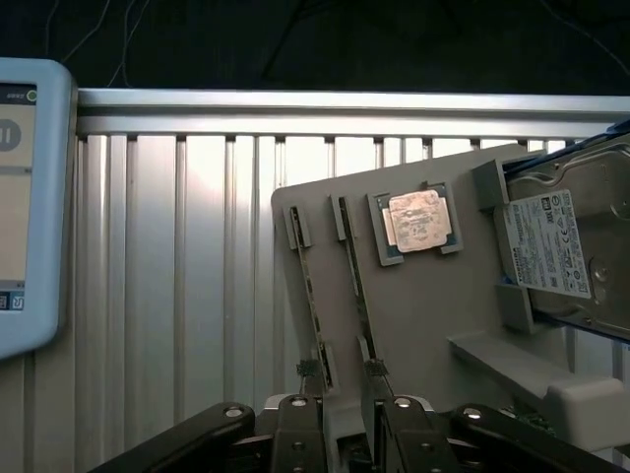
How far is the hard drive @ (572, 246) from where the picture was taken? Round it. Write numbers in words.
twenty-two centimetres
Find the distance between the square silver processor @ (417, 220) and the camera. Round it. Write numbers in words.
twenty-nine centimetres
How far do you reckon the square silver processor @ (417, 220) is from the surface at (555, 84)? Round it. Write numbers in words.
one hundred eighteen centimetres
Estimate, in the real 3D scene, the distance from the hard drive @ (572, 246) to the surface at (353, 144). Round it. Write numbers in words.
seventeen centimetres
Is it the case that the surface at (353, 144) lies farther from the camera than the surface at (555, 84)?
nope
